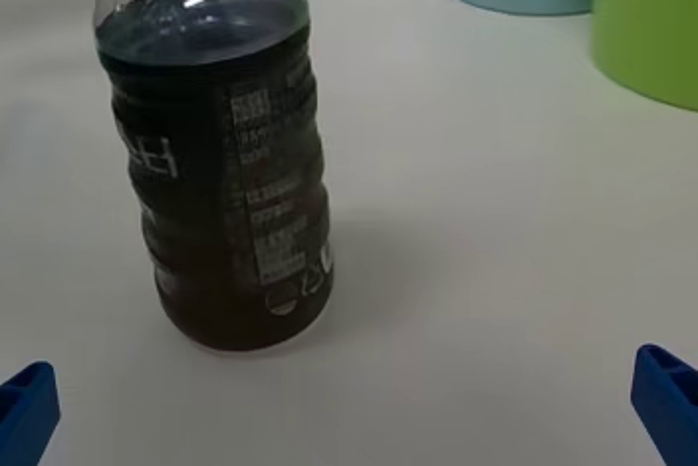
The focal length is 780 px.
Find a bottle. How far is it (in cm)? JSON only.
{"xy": [201, 38], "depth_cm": 22.3}
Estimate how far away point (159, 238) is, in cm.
26.7
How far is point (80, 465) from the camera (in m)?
0.250
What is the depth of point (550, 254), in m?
0.325
